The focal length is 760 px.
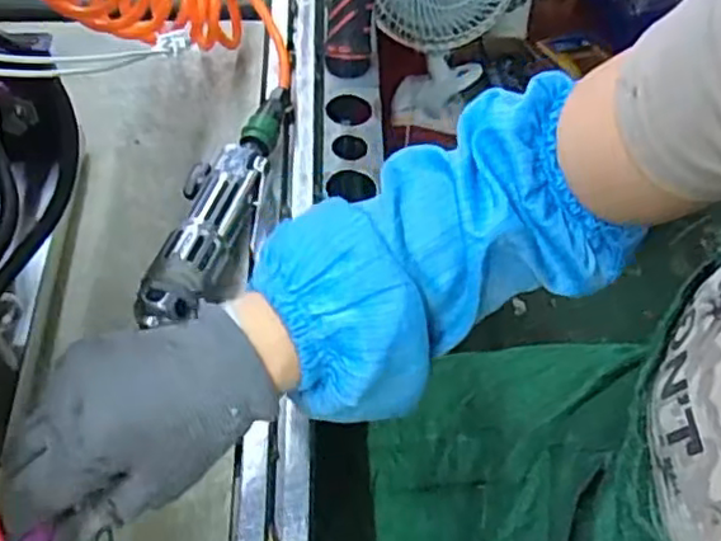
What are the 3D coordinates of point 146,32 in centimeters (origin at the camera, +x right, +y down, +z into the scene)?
(-15.8, -17.6, 55.4)

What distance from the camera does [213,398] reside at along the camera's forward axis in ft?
1.075

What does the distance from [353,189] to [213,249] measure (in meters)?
0.148

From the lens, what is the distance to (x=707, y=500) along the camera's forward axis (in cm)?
25.6

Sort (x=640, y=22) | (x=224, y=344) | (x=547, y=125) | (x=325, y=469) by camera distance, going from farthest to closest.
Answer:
(x=640, y=22) > (x=325, y=469) > (x=547, y=125) > (x=224, y=344)

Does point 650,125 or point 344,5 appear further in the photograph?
point 344,5

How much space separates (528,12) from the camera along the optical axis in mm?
1211

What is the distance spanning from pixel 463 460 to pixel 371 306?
245 millimetres

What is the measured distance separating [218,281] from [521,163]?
0.743ft

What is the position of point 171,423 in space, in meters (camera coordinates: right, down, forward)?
(-0.079, 0.064, 0.315)

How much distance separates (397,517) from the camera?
0.563 metres

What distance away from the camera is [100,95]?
59.6cm

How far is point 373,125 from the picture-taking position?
0.641 metres

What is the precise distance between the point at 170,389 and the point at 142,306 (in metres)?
0.156

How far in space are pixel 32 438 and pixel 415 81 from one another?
35.45 inches

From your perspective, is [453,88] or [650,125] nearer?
[650,125]

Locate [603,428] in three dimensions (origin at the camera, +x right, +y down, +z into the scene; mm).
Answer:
(151, 98, 479)

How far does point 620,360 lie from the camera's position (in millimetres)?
548

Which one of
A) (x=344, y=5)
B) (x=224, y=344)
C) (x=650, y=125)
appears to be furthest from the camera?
(x=344, y=5)

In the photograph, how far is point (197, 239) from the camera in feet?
1.586

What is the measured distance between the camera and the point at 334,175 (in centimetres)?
60.3

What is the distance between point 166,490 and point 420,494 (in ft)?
0.894
